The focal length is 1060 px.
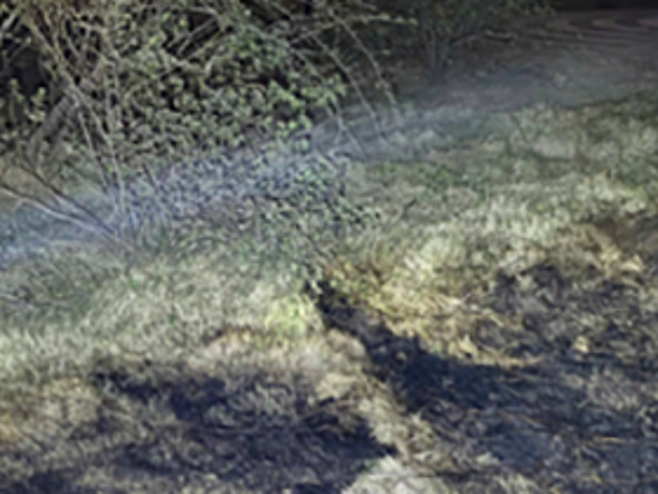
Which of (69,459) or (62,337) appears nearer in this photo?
(69,459)

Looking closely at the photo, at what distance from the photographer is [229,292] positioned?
6417 mm

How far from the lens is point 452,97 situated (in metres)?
14.3

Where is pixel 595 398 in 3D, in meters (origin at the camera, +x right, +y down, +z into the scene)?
(1.33, 0.76, 5.23)

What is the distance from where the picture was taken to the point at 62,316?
20.5 feet

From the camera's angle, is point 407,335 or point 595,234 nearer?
point 407,335

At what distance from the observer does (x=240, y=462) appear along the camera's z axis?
4709mm

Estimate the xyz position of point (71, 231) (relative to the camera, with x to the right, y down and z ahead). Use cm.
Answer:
(-174, -12, 775)

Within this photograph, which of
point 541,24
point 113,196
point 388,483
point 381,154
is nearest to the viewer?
point 388,483

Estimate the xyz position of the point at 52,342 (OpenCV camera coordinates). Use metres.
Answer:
(-1.40, 0.48, 5.87)

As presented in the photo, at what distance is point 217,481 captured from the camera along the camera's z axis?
4563mm

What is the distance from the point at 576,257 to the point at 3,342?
3.72 m

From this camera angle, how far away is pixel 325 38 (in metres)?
13.8

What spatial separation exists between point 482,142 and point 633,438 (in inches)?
267

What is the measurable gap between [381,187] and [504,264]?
224cm

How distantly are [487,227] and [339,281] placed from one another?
1539 mm

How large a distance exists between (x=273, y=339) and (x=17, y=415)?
4.25 ft

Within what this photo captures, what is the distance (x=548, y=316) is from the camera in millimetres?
6374

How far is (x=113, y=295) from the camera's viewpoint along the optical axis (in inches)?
255

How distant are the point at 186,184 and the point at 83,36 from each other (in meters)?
1.18

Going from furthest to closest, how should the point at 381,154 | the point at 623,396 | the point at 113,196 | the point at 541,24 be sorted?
the point at 541,24, the point at 381,154, the point at 113,196, the point at 623,396

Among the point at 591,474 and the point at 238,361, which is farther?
the point at 238,361

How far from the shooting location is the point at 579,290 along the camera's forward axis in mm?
6799
